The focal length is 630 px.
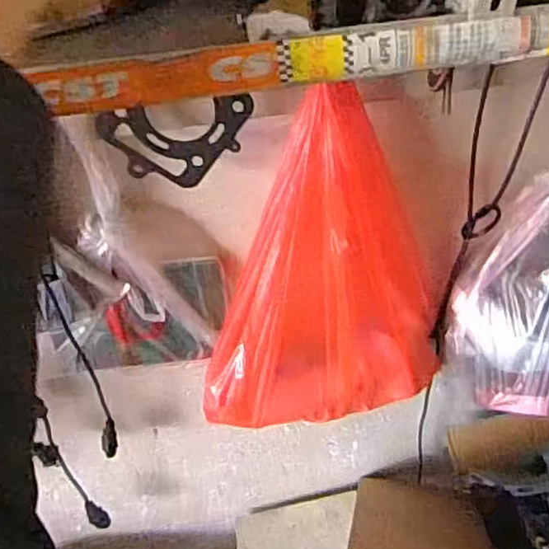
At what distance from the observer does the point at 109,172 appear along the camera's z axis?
658mm

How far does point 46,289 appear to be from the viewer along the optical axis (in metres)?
0.70

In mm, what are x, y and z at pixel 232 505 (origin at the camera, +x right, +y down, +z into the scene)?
(-75, 409, 1094)

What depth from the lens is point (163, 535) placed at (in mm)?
1146

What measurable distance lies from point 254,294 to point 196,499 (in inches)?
20.59

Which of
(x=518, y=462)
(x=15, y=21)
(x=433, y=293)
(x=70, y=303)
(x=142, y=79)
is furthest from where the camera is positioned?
(x=518, y=462)

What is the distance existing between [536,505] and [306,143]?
586 millimetres

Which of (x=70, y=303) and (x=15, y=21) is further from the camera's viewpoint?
(x=70, y=303)

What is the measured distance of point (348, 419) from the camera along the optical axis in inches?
39.44

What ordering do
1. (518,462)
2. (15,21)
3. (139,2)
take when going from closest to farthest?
(15,21)
(139,2)
(518,462)

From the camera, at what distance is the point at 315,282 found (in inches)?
27.43

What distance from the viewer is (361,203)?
0.66 m

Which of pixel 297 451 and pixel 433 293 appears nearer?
pixel 433 293

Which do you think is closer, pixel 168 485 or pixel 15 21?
pixel 15 21

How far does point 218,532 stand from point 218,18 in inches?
39.47

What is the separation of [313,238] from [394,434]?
49.2 centimetres

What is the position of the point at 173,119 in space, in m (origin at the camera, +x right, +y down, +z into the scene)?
(-0.098, -0.152, 0.652)

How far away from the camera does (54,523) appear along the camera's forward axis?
39.46 inches

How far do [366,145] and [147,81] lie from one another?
1.007 ft

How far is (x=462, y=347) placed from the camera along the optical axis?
79.8cm

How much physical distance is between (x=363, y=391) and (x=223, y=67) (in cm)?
53.1

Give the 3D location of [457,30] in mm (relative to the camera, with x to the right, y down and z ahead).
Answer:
(106, -141, 368)

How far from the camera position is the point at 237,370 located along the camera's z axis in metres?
0.74
